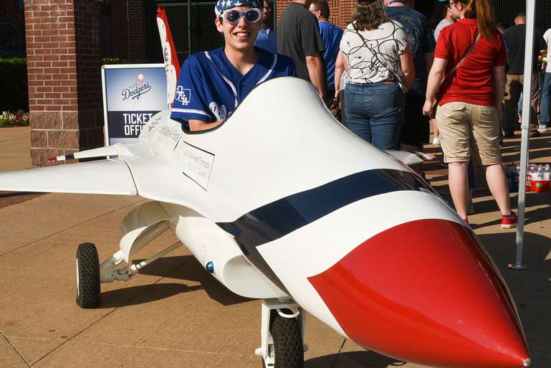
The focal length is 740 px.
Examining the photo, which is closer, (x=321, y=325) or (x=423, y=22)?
(x=321, y=325)

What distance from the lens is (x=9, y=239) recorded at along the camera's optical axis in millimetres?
6395

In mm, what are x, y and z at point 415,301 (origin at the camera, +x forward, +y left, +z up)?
(2396, -452, -378)

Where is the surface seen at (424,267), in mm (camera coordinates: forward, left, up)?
(2479, -496, -277)

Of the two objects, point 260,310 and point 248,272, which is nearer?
point 248,272

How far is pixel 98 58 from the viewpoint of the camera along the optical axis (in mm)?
10637

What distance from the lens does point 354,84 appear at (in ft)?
20.1

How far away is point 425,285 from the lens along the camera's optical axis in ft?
7.96

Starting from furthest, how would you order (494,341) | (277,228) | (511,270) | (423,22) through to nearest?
(423,22), (511,270), (277,228), (494,341)

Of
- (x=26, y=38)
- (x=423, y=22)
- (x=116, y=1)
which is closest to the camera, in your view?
(x=423, y=22)

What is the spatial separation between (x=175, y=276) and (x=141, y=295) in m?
0.45

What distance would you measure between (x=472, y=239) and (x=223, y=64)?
81.8 inches

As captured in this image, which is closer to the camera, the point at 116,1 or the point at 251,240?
the point at 251,240

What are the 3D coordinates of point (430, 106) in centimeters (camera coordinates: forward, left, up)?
(618, -129, 64)

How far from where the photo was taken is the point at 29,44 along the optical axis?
33.5ft

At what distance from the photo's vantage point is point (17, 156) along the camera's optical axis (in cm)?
1140

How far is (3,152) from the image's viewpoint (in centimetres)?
1197

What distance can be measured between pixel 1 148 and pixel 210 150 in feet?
32.3

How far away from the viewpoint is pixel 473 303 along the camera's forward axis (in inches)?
93.5

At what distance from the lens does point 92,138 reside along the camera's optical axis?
10418 mm

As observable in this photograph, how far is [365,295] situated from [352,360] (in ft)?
4.89

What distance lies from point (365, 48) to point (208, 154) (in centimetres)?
274

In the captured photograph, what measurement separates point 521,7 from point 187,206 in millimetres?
20546
